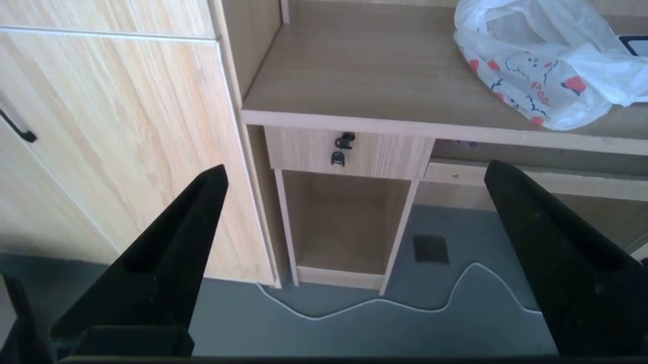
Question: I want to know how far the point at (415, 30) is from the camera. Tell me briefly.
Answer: It's about 736mm away.

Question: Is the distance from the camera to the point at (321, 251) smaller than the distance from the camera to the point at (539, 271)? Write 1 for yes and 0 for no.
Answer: 0

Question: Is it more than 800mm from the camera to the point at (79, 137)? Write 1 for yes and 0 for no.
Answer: 0

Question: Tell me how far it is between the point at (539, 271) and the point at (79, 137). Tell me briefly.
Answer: 750mm

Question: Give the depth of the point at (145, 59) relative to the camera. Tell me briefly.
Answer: I'd estimate 491mm.

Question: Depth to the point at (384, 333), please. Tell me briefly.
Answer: 1008mm or so.

